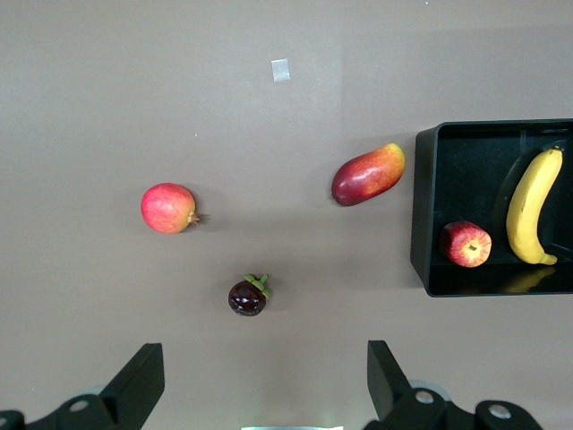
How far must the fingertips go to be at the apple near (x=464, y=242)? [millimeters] 440 millimeters
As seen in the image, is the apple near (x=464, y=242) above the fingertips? yes
